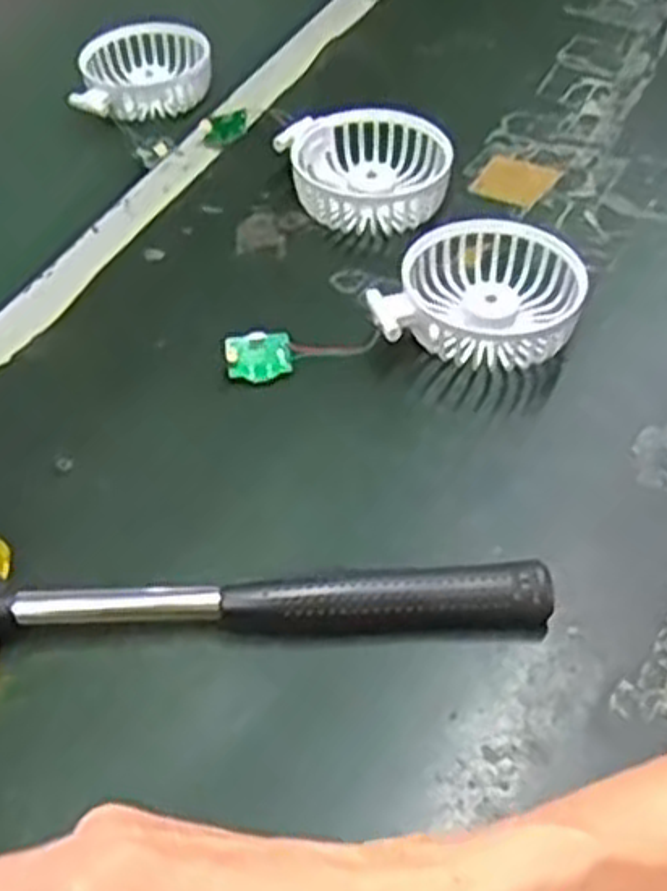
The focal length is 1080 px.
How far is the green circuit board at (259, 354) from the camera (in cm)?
52.8
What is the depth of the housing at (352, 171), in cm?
63.4
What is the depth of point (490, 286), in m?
0.538
